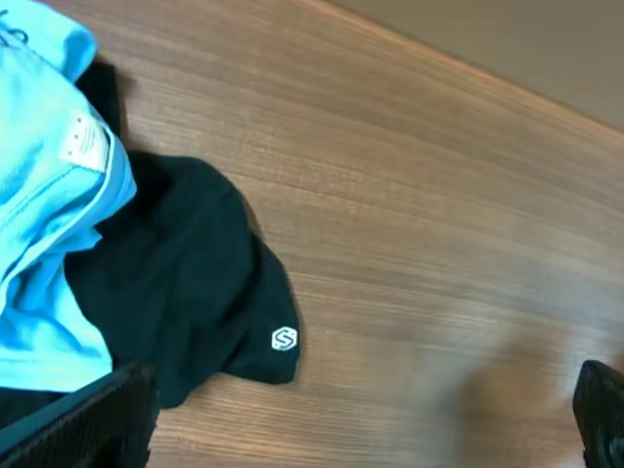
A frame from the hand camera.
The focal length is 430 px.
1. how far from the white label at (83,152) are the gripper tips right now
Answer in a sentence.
The Euclidean distance from the gripper fingertips to the white label at (83,152) is 8.4 in.
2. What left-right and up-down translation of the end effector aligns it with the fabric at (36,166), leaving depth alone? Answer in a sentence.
To aim the arm at the fabric at (36,166), jog it 6.7 in left and 0.2 in up.
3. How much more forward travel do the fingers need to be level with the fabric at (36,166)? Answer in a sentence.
The fingertips would come level with the fabric at (36,166) after a forward move of 5.5 in.
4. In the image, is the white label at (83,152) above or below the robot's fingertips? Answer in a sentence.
The white label at (83,152) appears above the robot's fingertips in the image.
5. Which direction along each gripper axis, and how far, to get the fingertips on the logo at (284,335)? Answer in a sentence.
Using the gripper's own axes, the move from the fingertips to the logo at (284,335) is 2.4 in left, 5.3 in down and 7.0 in forward.
